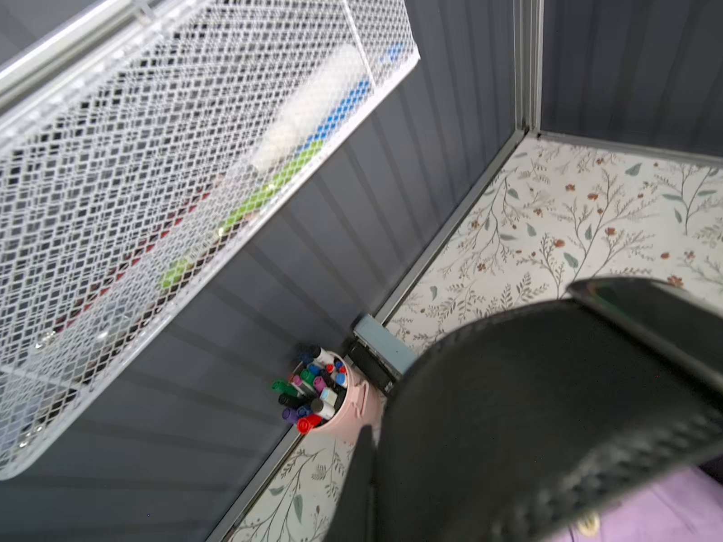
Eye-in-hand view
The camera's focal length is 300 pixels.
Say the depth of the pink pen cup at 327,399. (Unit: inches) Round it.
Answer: 15 inches.
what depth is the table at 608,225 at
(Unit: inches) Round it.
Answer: 18 inches.
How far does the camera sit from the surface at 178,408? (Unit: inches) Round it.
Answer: 15 inches.
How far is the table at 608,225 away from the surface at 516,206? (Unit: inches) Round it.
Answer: 6 inches.
